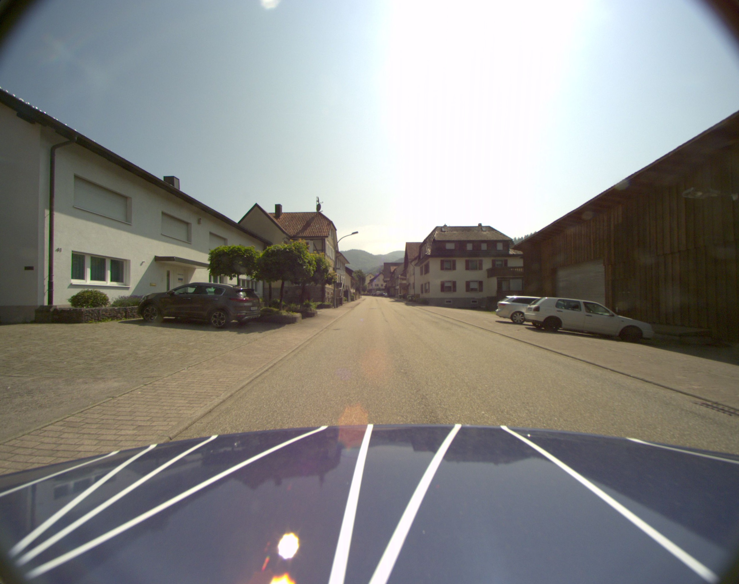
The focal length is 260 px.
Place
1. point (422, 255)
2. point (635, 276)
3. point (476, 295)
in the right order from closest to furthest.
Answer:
1. point (635, 276)
2. point (476, 295)
3. point (422, 255)

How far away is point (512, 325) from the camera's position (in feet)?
42.9

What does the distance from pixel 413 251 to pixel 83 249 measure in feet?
155

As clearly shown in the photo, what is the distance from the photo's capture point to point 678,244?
10.3 m

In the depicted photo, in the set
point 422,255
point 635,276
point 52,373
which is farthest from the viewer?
point 422,255

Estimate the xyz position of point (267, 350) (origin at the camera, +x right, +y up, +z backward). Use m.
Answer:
(-3.03, -1.62, -7.64)

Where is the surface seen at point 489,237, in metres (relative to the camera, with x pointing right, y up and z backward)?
(16.57, 7.98, -36.22)

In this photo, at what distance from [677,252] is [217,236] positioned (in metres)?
24.8

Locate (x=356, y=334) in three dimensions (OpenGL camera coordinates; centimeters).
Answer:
(-59, -161, -1069)

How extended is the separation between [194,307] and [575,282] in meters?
22.3

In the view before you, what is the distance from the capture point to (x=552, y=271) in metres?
20.6

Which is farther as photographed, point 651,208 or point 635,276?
point 635,276

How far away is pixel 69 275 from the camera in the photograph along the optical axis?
9488mm

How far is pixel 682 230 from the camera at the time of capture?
10.1 meters

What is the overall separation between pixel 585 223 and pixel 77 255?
83.7 ft

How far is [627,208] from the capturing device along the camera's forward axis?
1281 centimetres

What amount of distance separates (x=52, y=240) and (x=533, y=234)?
27.5 meters

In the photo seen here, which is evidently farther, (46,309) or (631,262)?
(631,262)

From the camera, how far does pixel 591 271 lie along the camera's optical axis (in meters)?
16.3

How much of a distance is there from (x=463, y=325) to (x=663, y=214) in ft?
30.6

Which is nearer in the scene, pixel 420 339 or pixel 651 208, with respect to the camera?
pixel 420 339

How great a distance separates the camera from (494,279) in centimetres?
3414

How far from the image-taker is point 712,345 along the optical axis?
893 cm
